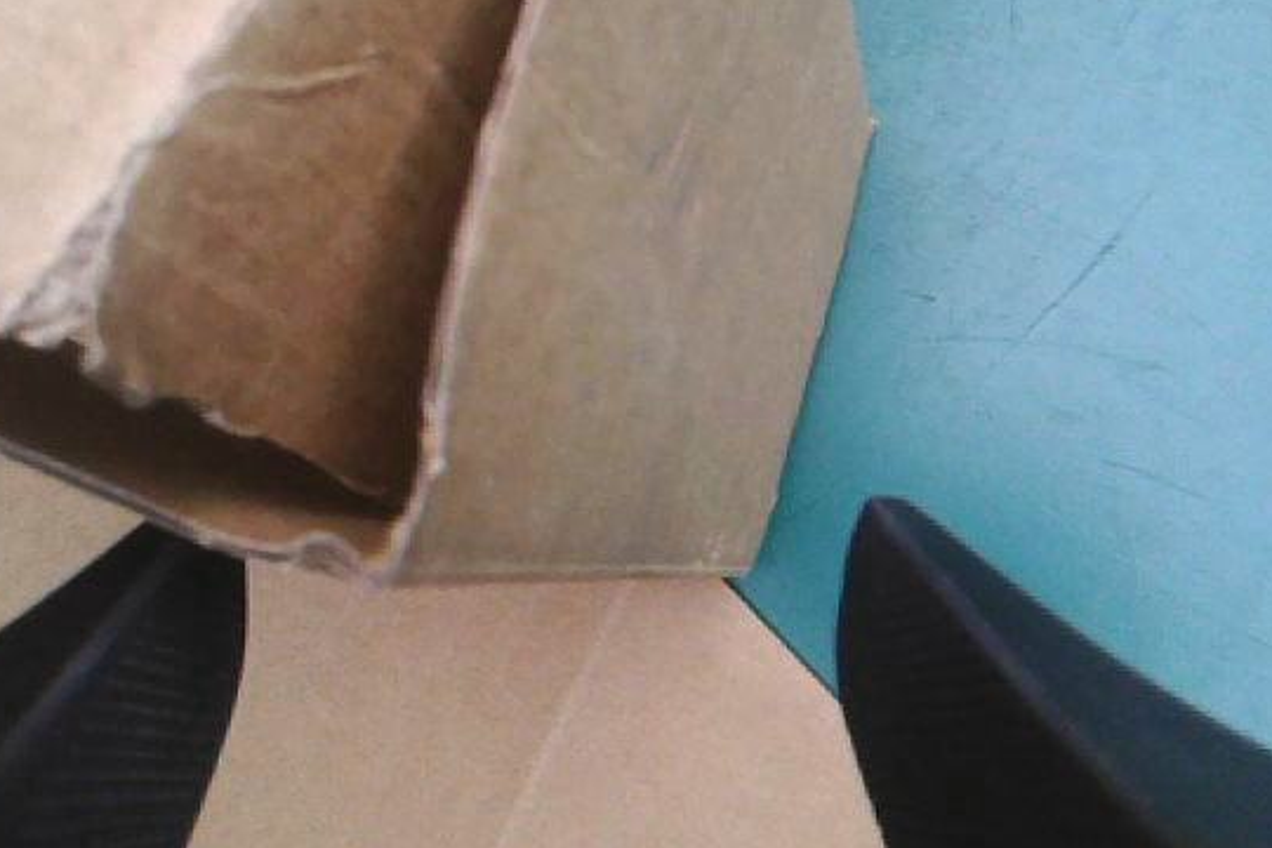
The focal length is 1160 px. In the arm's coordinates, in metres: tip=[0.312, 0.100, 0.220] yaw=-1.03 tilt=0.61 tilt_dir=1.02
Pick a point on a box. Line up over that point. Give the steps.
Box: at (618, 736)
Going straight down, the gripper lands at: (733, 527)
Error right in the image: about -0.026 m
Error up in the image: about -0.046 m
Image right, in the arm's axes = (cos(yaw), sin(yaw)) = (cos(-1.03), sin(-1.03)) = (0.515, -0.857)
Image up, in the arm's axes = (-sin(yaw), cos(yaw)) = (0.857, 0.515)
Move = error right * image right + error up * image up = -0.026 * (0.515, -0.857) + (-0.046) * (0.857, 0.515) = (-0.053, -0.001) m
New position = tip + move = (0.312, 0.100) + (-0.053, -0.001) = (0.259, 0.099) m
Length of the move = sqrt((-0.053)^2 + (-0.001)^2) = 0.053 m
Lined up already (within 0.02 m)? 0.053 >= 0.02, so no
